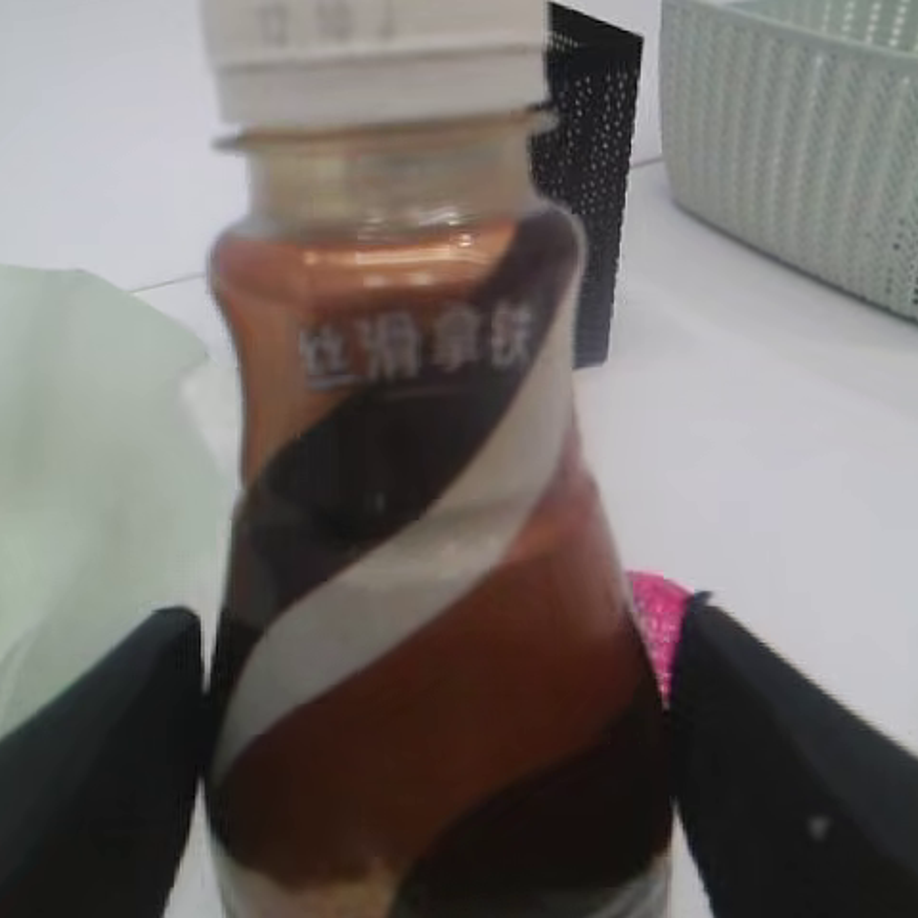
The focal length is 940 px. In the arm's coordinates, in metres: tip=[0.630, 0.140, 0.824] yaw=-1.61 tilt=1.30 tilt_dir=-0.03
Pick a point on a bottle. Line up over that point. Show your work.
Bottle: at (438, 706)
Going straight down, the gripper lands at: (436, 676)
Error right in the image ≈ 0.000 m
Error up in the image ≈ -0.023 m
Image right, in the arm's axes = (cos(yaw), sin(yaw)) = (cos(-1.61), sin(-1.61)) = (-0.039, -0.999)
Image up, in the arm's axes = (-sin(yaw), cos(yaw)) = (0.999, -0.039)
Move = error right × image right + error up × image up = 0.000 × (-0.039, -0.999) + (-0.023) × (0.999, -0.039) = (-0.023, 0.001) m
New position = tip + move = (0.630, 0.140) + (-0.023, 0.001) = (0.607, 0.141) m
Length of the move = √((-0.023)² + 0.001²) = 0.023 m
Already lined up (within 0.02 m)? 0.023 ≥ 0.02, so no
